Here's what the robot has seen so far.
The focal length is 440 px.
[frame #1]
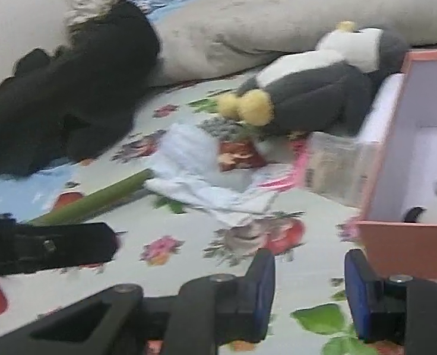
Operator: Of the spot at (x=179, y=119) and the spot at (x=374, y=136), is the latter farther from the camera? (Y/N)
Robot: N
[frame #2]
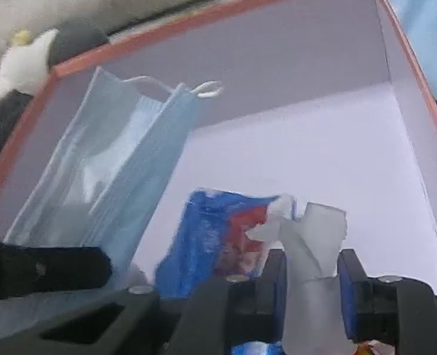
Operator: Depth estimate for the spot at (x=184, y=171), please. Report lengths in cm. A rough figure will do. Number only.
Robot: 41
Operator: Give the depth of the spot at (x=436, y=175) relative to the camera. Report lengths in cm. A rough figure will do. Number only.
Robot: 22
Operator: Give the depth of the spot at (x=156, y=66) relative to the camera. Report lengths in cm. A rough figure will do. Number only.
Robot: 39
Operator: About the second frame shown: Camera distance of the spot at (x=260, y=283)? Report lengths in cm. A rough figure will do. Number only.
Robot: 11
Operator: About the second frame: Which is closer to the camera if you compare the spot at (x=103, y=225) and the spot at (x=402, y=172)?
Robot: spot at (x=103, y=225)
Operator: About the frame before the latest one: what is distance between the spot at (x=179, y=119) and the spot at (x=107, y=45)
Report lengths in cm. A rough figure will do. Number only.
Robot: 23
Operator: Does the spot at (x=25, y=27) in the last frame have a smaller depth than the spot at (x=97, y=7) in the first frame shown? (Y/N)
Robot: Y
